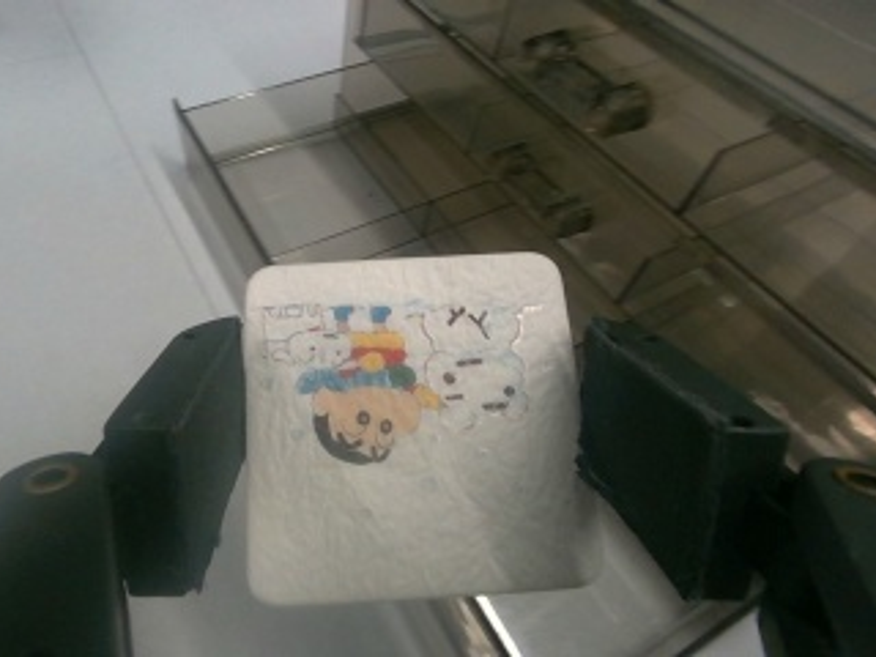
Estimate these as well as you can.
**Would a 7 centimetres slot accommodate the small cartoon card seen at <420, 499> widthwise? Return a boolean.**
True

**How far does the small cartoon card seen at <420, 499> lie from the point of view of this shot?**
~0.08 metres.

